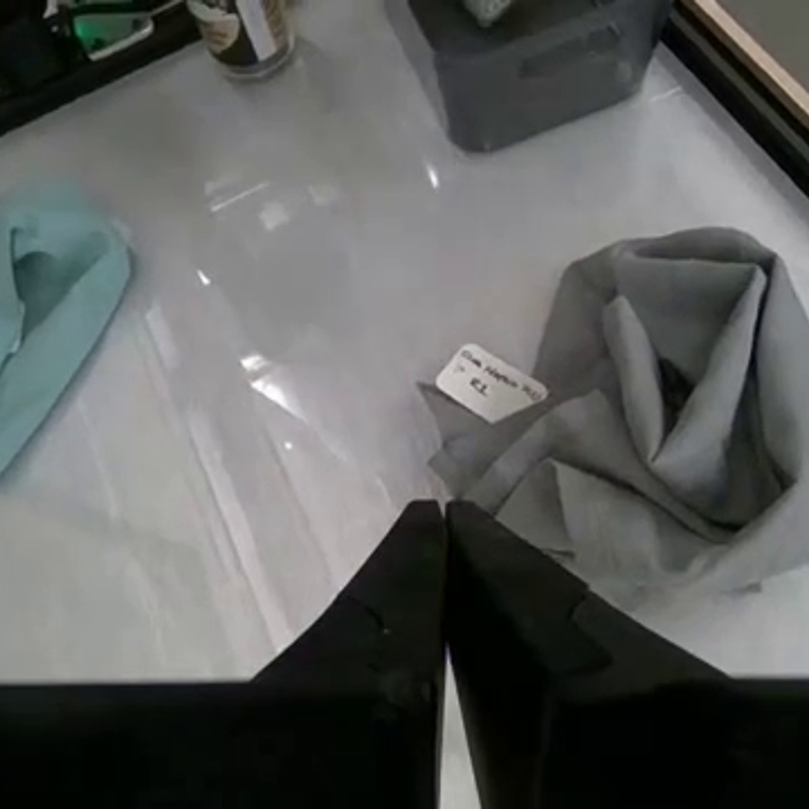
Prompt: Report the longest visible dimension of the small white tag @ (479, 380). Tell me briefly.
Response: At full length, the small white tag @ (479, 380) measures close to 44 millimetres.

